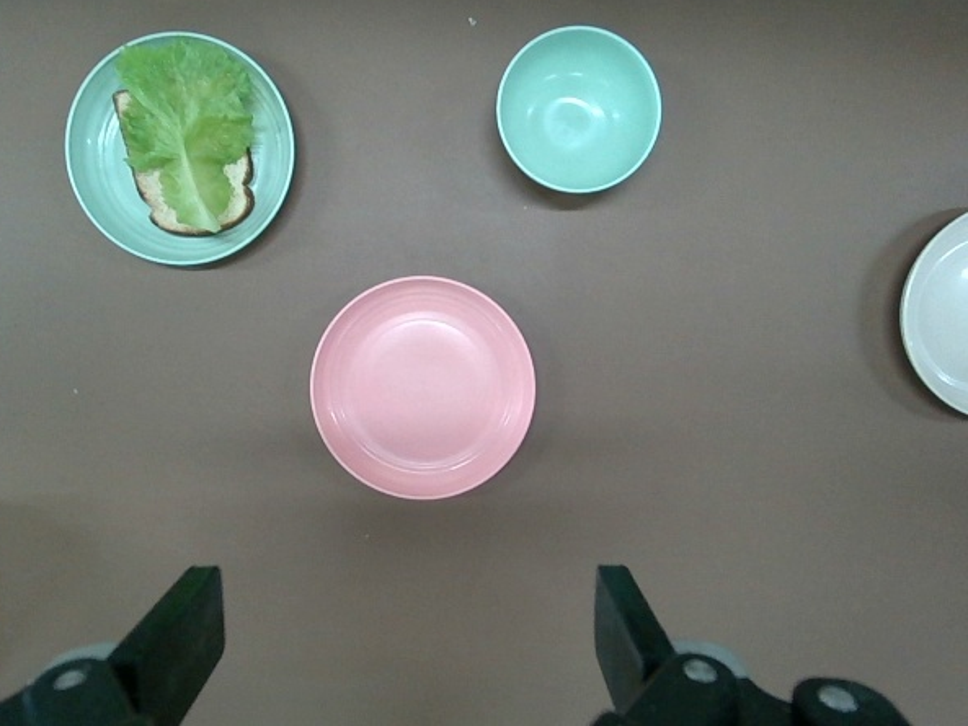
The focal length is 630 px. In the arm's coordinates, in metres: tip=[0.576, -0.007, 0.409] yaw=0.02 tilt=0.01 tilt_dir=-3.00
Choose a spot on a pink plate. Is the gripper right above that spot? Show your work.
Pink plate: at (421, 371)
Going straight down, the gripper lands at: (445, 369)
Offset right in the picture ≈ -0.022 m
Offset up in the picture ≈ -0.002 m
Picture right, in the arm's axes = (cos(yaw), sin(yaw)) = (cos(0.02), sin(0.02)) = (1.000, 0.020)
Picture up, in the arm's axes = (-sin(yaw), cos(yaw)) = (-0.020, 1.000)
Move = offset right * picture right + offset up * picture up = -0.022 * (1.000, 0.020) + (-0.002) * (-0.020, 1.000) = (-0.022, -0.002) m
New position = tip + move = (0.576, -0.007) + (-0.022, -0.002) = (0.554, -0.009) m
Distance to move = sqrt((-0.022)^2 + (-0.002)^2) = 0.022 m
Lined up (within 0.02 m)? 0.022 >= 0.02, so no
